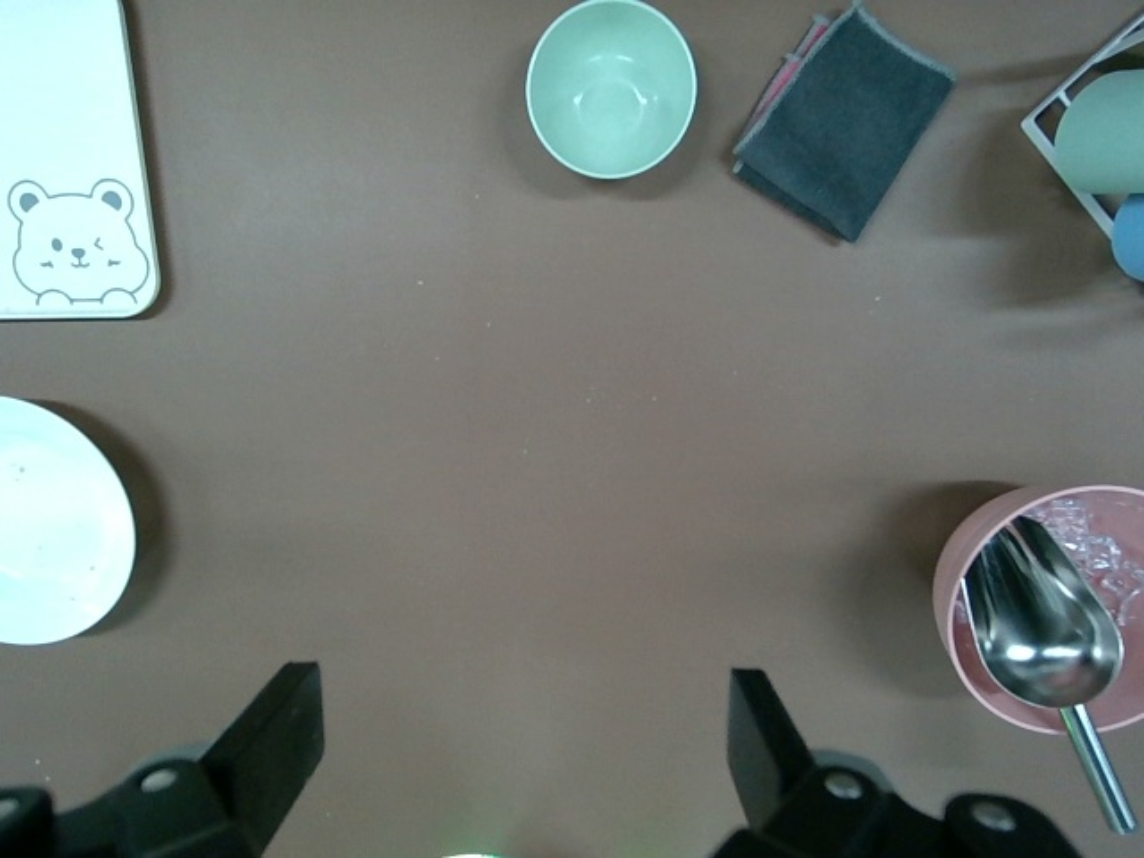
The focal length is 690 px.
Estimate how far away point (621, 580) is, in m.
0.613
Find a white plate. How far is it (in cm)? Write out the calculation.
Pixel: (65, 510)
Edge pixels: (67, 422), (67, 637)
Apparent size = 637 − 422 = 215 px
True size ≈ 19.4 cm
Depth = focal length × true size / apparent size = 690 × 19.4 / 215 = 62.3 cm
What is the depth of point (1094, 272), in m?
0.547
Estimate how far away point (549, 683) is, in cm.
63.5
